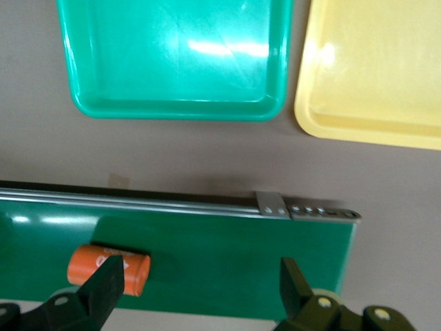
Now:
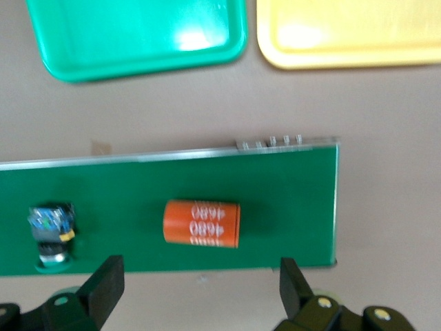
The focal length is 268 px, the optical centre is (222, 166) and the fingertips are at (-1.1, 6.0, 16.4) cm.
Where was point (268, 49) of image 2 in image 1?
[303, 117]
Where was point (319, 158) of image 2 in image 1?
[335, 231]
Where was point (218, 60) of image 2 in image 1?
[252, 119]
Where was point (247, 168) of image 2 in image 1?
[266, 230]
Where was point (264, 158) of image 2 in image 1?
[284, 224]
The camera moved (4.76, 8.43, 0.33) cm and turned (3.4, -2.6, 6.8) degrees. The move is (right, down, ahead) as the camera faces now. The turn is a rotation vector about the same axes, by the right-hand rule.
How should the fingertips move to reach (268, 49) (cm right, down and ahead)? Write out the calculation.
Match in image 1: (303, 117)
Lens distortion: small
With the camera's turn undone = (303, 117) rotated by (-3.4, 2.6, -6.8) degrees = (310, 123)
Disparity in y = 123 - 49 = 74 px
Pixels from centre = 123 - 166 = -43 px
Depth = (focal length * move down - pixels from centre * move ahead) / disparity = (268 * 8.43 - (-43) * 0.33) / 74 = (2259.24 - (-14.19)) / 74 = 2273.43 / 74 = 30.7 cm
Right of the camera ~ 5.3 cm
Down from the camera ~ -13.6 cm
From the fingertips = (right, down, depth) - fingertips = (5.3, -13.6, 30.7) - (-1.1, 6.0, 16.4) = (6.4, -19.6, 14.3) cm
Would closing now pinch that exact spot? no
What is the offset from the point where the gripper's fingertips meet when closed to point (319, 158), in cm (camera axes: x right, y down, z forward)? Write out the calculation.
Match in image 1: (335, 231)
Lens distortion: small
With the camera's turn undone = (335, 231) rotated by (-3.4, 2.6, -6.8) degrees = (360, 234)
Disparity in y = 234 - 158 = 76 px
Pixels from centre = 234 - 166 = 68 px
Depth = (focal length * move down - pixels from centre * move ahead) / disparity = (268 * 8.43 - 68 * 0.33) / 76 = (2259.24 - 22.44) / 76 = 2236.8 / 76 = 29.4 cm
Right of the camera = (x - centre x) * depth / focal length = (319 - 222) * 29.4 / 268 = 10.6 cm
Down from the camera = (y - centre y) * depth / focal length = (158 - 166) * 29.4 / 268 = -0.9 cm
From the fingertips = (right, down, depth) - fingertips = (10.6, -0.9, 29.4) - (-1.1, 6.0, 16.4) = (11.7, -6.9, 13.0) cm
Would closing now pinch that exact spot? no
